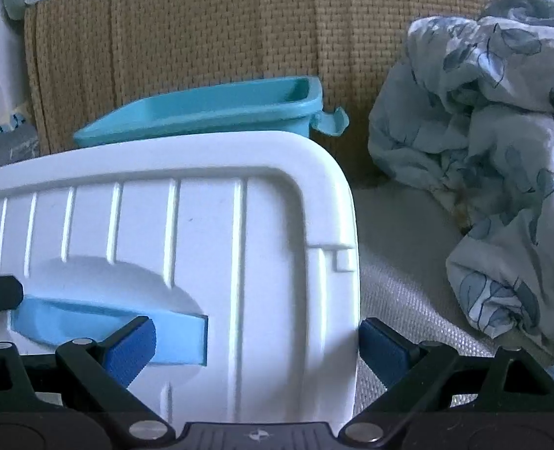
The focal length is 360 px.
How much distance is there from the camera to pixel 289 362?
0.425 ft

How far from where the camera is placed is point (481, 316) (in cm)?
24.1

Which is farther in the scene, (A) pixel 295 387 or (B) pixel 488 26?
(B) pixel 488 26

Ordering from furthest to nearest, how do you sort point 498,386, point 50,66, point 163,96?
point 50,66
point 163,96
point 498,386

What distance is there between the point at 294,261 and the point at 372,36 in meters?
0.482

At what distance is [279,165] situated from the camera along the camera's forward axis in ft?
0.492

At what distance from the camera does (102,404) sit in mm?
59

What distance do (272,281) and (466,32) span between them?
30.5 cm

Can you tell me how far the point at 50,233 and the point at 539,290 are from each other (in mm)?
330

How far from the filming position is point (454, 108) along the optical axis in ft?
1.105

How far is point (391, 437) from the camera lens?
0.054 meters

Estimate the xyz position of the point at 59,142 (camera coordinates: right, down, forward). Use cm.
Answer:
(-40.3, -15.9, 58.1)

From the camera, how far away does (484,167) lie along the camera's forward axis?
0.320 metres

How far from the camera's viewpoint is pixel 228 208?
153 mm

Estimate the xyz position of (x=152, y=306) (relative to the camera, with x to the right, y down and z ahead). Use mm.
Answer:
(-53, 34, 146)

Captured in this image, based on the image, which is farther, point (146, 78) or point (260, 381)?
point (146, 78)

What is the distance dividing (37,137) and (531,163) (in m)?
0.725

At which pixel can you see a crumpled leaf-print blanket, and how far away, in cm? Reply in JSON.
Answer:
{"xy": [523, 164], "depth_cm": 23.7}
